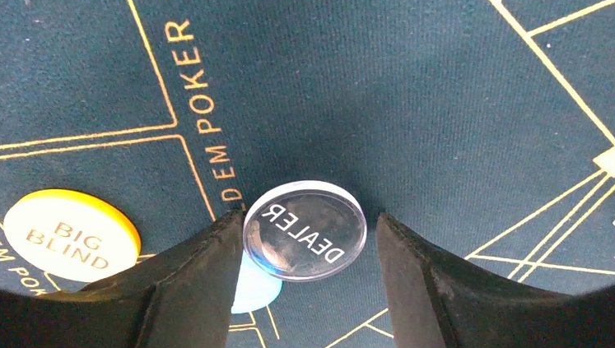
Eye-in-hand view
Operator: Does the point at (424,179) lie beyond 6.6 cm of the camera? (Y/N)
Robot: Y
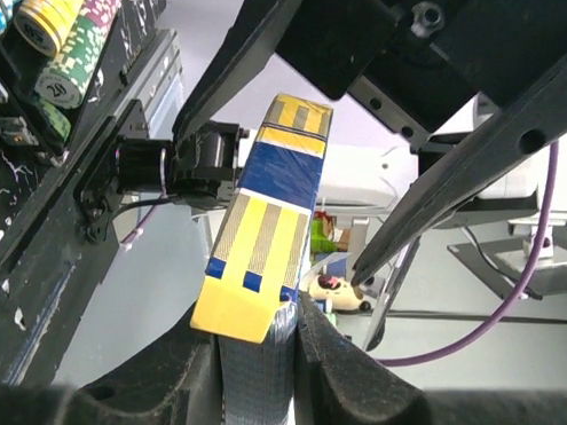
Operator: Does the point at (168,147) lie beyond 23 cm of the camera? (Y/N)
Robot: Y
